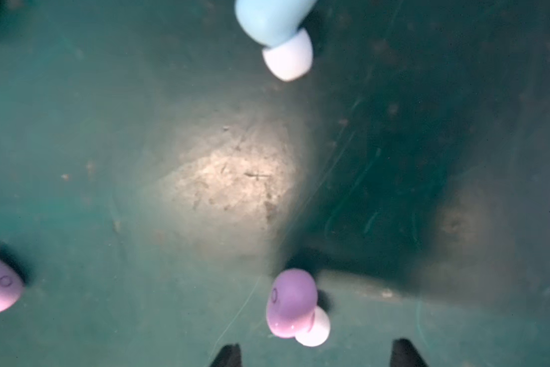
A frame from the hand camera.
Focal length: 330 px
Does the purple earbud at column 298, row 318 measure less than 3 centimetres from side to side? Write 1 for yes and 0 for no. 1
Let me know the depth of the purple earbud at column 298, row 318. About 10.4 centimetres from the camera.
